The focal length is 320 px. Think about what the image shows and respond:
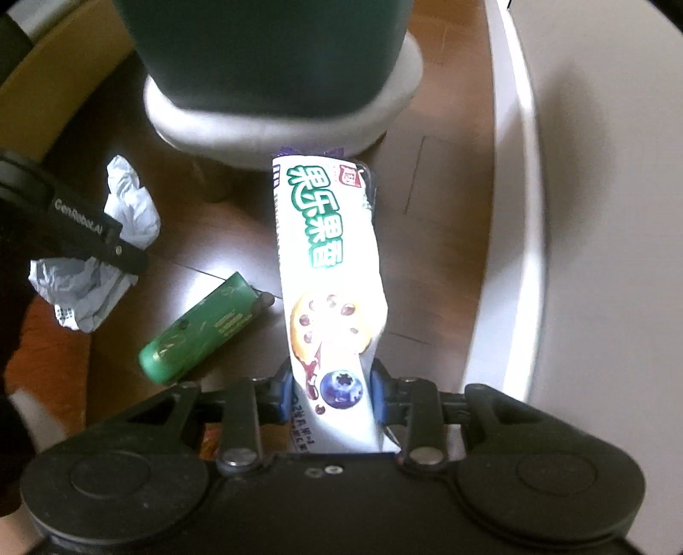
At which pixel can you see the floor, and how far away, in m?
(431, 238), 0.373 m

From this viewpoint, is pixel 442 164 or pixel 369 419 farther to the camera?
pixel 442 164

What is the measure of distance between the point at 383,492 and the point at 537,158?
1.162 feet

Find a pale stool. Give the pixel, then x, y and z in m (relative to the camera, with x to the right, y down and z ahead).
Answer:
(281, 132), at (-0.042, -0.116, 0.210)

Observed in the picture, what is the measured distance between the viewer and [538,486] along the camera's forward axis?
4.1cm

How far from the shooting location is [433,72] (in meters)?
0.46

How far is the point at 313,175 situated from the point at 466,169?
347 mm

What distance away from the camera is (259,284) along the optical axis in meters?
0.36

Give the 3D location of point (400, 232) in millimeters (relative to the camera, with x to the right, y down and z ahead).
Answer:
(74, -70, 377)

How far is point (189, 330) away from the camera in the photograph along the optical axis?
295 millimetres

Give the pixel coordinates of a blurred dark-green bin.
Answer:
[268,56]

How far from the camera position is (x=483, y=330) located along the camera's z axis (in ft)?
0.99

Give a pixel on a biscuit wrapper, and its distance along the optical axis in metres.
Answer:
(328, 265), 0.126 metres

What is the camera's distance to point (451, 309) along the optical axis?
13.79 inches

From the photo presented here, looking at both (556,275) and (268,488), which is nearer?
(268,488)

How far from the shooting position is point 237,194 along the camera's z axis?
1.294 feet

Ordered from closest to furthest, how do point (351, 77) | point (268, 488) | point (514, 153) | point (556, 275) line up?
1. point (268, 488)
2. point (351, 77)
3. point (556, 275)
4. point (514, 153)

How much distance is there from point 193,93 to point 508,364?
0.34 m

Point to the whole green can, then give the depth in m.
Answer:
[200,328], 0.297 m

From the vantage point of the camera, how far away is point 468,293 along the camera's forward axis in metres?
0.35

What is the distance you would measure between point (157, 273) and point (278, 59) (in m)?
0.32

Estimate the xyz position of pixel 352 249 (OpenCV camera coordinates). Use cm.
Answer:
(0.5, -1.7, 12.9)
